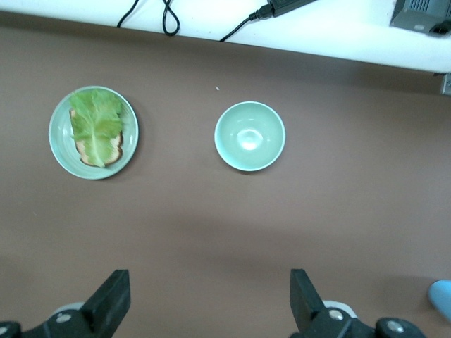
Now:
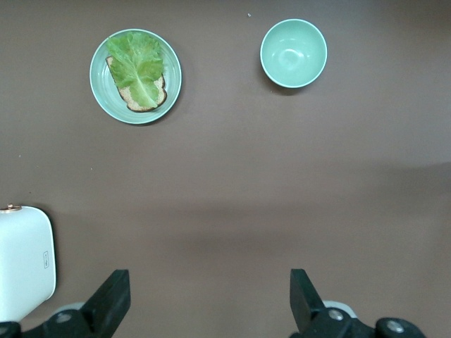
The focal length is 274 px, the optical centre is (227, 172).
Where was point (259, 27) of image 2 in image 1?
[225, 103]
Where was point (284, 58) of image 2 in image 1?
[243, 137]
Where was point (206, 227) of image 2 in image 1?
[137, 298]
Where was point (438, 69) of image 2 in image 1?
[406, 173]
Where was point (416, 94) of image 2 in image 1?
[381, 195]
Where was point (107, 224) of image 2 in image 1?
[37, 275]
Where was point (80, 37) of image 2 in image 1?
[53, 86]
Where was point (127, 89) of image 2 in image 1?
[83, 142]
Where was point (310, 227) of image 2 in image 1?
[248, 320]
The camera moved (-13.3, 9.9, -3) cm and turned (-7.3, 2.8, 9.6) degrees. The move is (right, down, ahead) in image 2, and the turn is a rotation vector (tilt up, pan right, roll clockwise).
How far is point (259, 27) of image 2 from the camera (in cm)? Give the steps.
Same point in image 1: (225, 103)
Lens distortion: small
Without the rotation = (225, 103) rotated by (7.3, -2.8, -9.6) degrees = (196, 67)
Disparity in x = 196 − 259 = -63 px
Pixels from centre = 196 − 227 = -31 px
Depth = (focal length × move right − pixels from centre × move ahead) / disparity = (274 × (-13.3) − (-31) × (-3)) / (-63) = (-3644.2 − 93) / (-63) = -3737.2 / (-63) = 59.3 cm
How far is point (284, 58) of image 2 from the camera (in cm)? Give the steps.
Same point in image 1: (243, 137)
Lens distortion: small
Without the rotation = (243, 137) rotated by (7.3, -2.8, -9.6) degrees = (221, 100)
Disparity in x = 221 − 284 = -63 px
Pixels from centre = 221 − 227 = -6 px
Depth = (focal length × move right − pixels from centre × move ahead) / disparity = (274 × (-13.3) − (-6) × (-3)) / (-63) = (-3644.2 − 18) / (-63) = -3662.2 / (-63) = 58.1 cm
